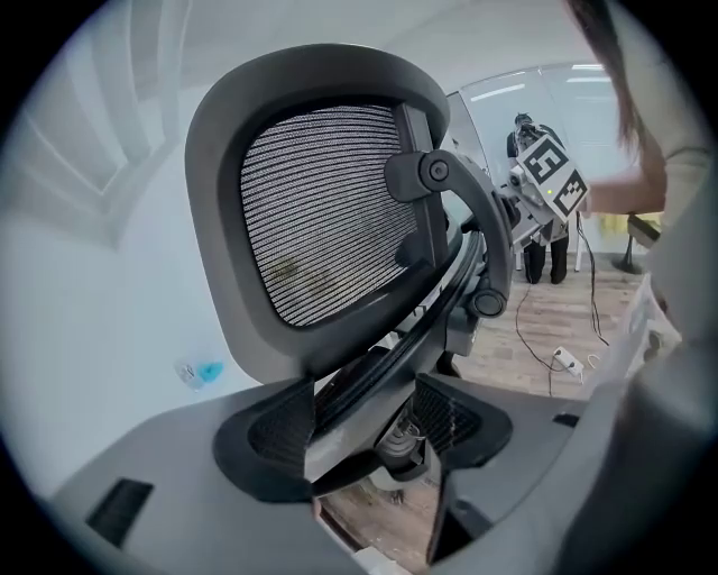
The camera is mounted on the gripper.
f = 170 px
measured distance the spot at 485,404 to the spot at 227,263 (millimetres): 110
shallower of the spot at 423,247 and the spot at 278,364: spot at 278,364
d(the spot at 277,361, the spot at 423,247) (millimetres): 112
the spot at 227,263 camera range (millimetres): 63
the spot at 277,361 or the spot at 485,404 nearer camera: spot at 485,404
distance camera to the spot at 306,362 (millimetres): 73
